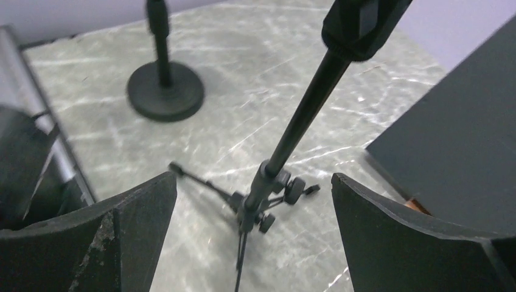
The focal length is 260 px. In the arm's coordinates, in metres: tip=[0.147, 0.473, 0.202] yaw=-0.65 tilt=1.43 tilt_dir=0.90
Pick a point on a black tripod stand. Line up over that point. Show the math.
Black tripod stand: at (361, 20)
Going straight down, the gripper lands at: (228, 246)
Offset right in the picture ≈ 0.017 m
Offset up in the picture ≈ 0.007 m
Picture right, in the arm's axes = (cos(yaw), sin(yaw)) = (cos(-0.65), sin(-0.65)) = (0.796, -0.605)
Picture up, in the arm's axes = (-sin(yaw), cos(yaw)) = (0.605, 0.796)
Move = offset right · picture right + offset up · picture up = 0.017 · (0.796, -0.605) + 0.007 · (0.605, 0.796) = (0.018, -0.005) m
Goal = tip + move = (0.147, 0.473) + (0.018, -0.005) = (0.165, 0.468) m
Length of the move = √(0.018² + (-0.005)²) = 0.019 m
Already lined up (within 0.02 m)? 0.019 < 0.02, so yes
